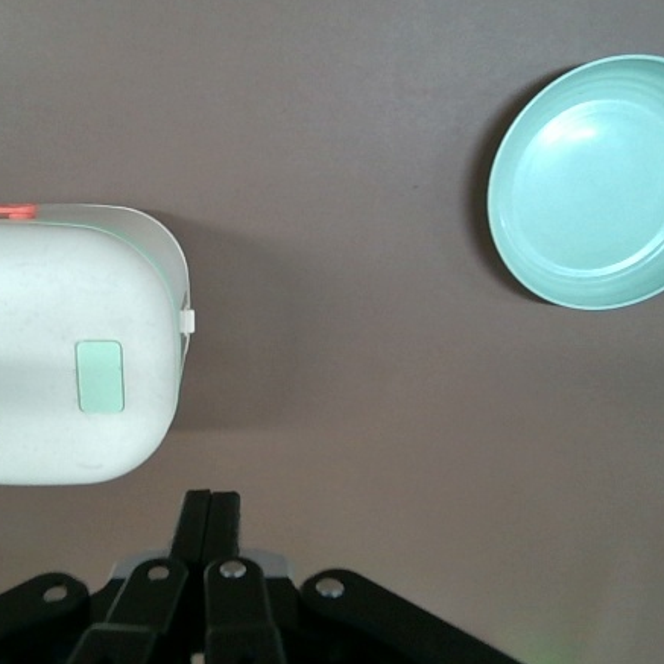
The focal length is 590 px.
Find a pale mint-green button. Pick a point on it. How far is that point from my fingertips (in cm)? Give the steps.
Where the fingertips would meet: at (216, 507), depth ≈ 15.5 cm
Pale mint-green button: at (99, 357), depth ≈ 32.4 cm
Forward = object depth − fingertip depth = 32.4 − 15.5 = 16.9 cm
Right of the fingertips ≈ -7.5 cm
Down from the fingertips ≈ -2.5 cm
Distance = √(forward² + right² + down²) = √(16.9² + (-7.5)² + (-2.5)²) = 18.7 cm
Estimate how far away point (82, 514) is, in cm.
56.1
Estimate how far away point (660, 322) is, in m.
0.51
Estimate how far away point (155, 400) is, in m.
0.34
